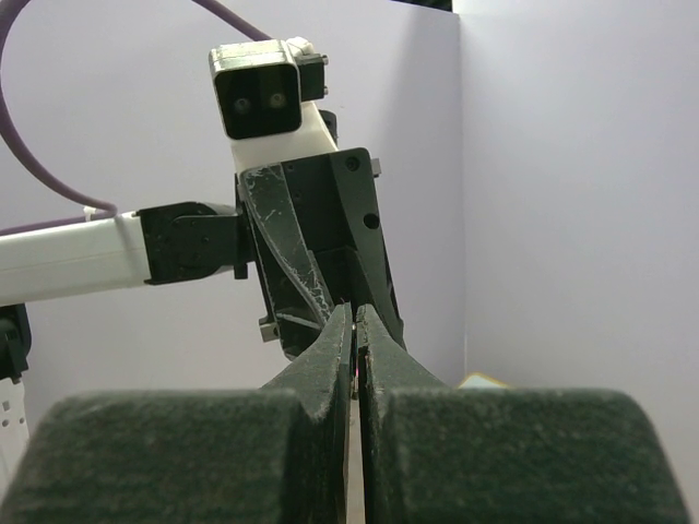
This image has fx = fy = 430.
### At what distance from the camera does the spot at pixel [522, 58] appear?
793 mm

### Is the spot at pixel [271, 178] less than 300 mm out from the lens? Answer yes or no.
yes

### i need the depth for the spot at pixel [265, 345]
768 mm

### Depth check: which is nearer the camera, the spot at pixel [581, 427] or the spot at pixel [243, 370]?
the spot at pixel [581, 427]

